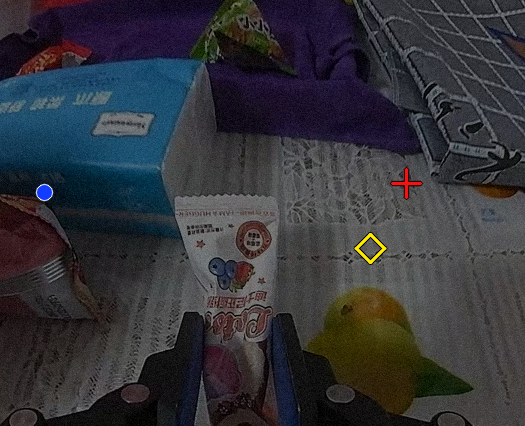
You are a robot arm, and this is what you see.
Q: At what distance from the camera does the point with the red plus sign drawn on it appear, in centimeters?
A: I'd say 20.3cm.
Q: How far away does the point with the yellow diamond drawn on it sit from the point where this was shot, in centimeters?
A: 17.7cm or so.
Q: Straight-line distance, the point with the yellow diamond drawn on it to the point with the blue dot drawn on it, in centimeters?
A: Looks like 16.1cm.
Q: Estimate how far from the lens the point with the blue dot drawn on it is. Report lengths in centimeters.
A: Approximately 15.3cm.
